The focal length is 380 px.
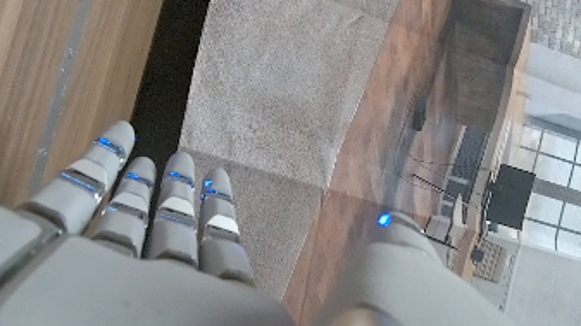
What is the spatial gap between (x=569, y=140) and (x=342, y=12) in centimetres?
36.8

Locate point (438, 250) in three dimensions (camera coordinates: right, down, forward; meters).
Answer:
(0.195, 0.109, 0.537)

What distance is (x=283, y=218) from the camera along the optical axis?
484 millimetres

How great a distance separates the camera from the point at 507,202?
1.853ft

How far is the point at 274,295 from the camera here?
48.2 cm

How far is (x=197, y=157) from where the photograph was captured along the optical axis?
458 millimetres

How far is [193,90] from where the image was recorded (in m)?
0.459

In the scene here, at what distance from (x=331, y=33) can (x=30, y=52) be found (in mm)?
384

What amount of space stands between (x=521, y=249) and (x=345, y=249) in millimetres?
255

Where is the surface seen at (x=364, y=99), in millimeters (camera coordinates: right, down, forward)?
(94, -77, 517)

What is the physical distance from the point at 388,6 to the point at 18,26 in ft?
1.510

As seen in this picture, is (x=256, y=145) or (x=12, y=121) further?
(x=256, y=145)

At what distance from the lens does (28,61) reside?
7.46 inches

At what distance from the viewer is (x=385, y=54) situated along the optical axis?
1.724 ft

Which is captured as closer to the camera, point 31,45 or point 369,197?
point 31,45

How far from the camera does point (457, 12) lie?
554 mm

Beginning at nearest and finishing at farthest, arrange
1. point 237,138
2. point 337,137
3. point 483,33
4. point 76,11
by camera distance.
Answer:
point 76,11 → point 237,138 → point 337,137 → point 483,33

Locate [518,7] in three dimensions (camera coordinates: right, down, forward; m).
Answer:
(0.313, -0.200, 0.577)

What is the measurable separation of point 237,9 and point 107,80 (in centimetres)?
20.7

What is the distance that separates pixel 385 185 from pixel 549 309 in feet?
0.952

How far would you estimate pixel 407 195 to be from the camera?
20.80 inches

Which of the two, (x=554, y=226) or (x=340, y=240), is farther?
(x=554, y=226)

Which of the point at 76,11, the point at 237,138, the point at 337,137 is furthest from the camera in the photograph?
the point at 337,137
